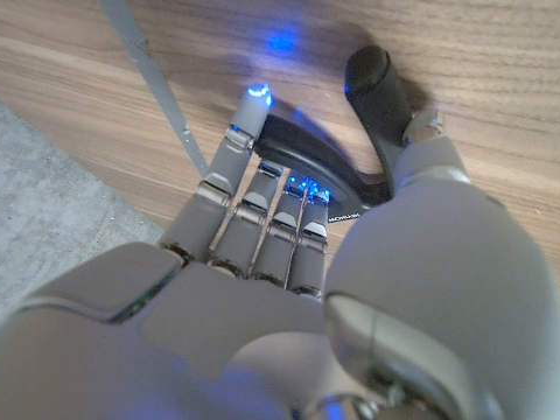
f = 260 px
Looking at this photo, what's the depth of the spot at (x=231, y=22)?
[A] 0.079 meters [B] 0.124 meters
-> B
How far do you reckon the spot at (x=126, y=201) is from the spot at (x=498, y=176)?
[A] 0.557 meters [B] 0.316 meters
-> A
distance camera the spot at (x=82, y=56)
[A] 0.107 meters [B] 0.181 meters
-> B
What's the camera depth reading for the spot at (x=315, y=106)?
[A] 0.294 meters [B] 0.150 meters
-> B
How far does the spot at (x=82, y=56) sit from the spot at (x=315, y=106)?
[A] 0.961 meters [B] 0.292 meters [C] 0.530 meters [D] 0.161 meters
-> D
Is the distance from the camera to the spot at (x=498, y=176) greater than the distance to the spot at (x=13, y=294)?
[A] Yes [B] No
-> B
